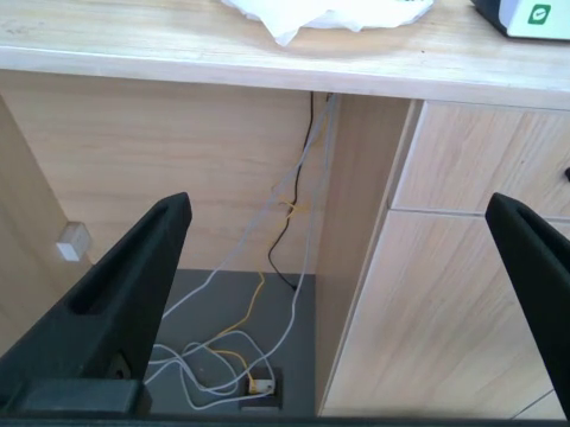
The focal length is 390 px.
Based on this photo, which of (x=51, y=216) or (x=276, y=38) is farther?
(x=51, y=216)

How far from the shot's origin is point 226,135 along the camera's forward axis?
0.928m

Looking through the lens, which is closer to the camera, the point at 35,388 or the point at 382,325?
the point at 35,388

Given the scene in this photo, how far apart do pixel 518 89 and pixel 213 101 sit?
0.665 m

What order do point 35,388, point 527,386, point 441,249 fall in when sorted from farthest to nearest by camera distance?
point 527,386, point 441,249, point 35,388

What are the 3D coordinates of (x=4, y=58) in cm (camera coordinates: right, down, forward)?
(-22.6, -12.5, 33.6)

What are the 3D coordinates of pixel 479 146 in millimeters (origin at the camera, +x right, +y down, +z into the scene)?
(185, -64, 365)

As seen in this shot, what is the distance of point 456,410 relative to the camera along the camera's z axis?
2.808ft

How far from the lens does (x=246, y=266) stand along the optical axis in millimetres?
1287

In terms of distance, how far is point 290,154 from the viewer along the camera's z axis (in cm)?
95.0

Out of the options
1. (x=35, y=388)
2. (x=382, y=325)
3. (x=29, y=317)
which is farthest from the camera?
(x=29, y=317)

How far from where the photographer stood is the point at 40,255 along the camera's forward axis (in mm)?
1062

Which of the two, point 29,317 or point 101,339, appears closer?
point 101,339

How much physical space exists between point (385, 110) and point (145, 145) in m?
0.694

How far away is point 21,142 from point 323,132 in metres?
0.704

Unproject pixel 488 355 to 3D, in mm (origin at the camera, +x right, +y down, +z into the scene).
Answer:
(358, 250, 665)

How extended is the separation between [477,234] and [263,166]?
610 mm

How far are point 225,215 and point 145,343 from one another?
1.033m

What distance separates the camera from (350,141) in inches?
26.46

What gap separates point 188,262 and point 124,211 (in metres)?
0.260

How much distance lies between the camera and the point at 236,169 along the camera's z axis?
0.997m

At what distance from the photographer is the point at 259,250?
1.225 meters

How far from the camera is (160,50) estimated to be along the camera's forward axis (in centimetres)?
33.2
